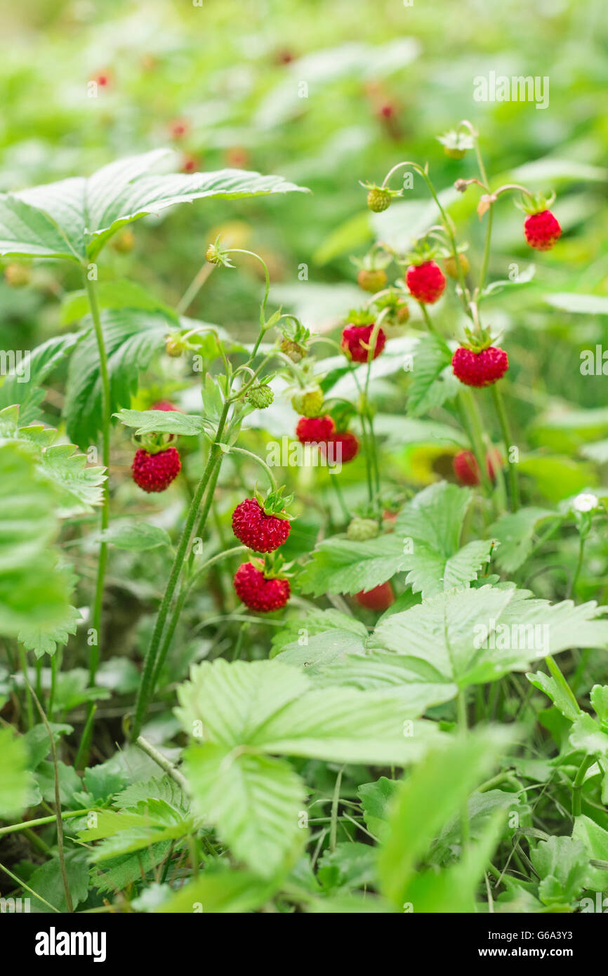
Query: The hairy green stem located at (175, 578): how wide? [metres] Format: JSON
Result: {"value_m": 0.002}
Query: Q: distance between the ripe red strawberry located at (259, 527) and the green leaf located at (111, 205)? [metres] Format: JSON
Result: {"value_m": 0.098}
